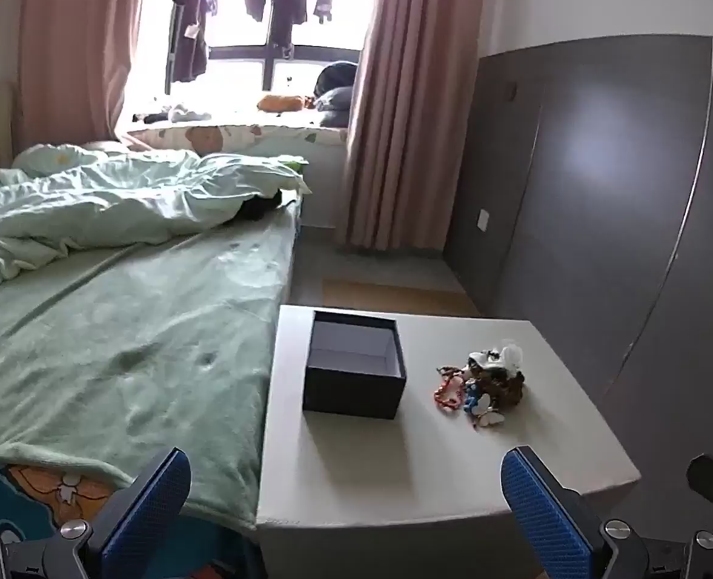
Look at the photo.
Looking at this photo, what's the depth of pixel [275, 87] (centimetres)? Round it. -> 244
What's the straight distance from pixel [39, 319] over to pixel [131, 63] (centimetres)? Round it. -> 168
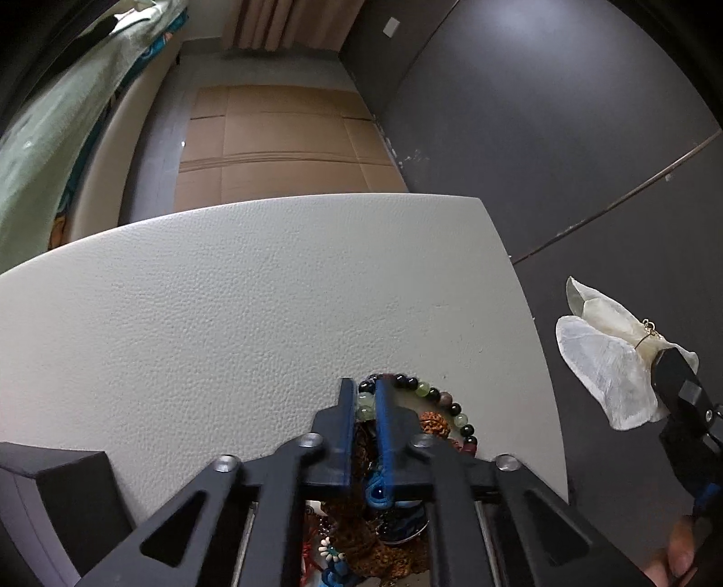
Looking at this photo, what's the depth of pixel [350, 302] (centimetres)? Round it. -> 14
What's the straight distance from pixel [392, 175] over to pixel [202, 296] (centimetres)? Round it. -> 85
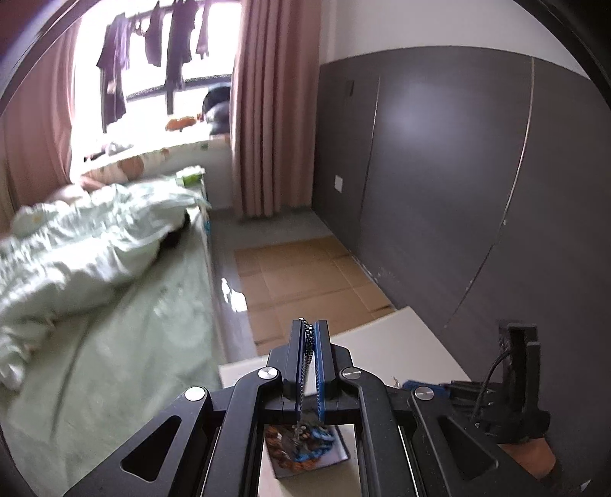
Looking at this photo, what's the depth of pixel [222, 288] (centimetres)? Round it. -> 115
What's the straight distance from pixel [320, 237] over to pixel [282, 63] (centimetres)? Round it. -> 120
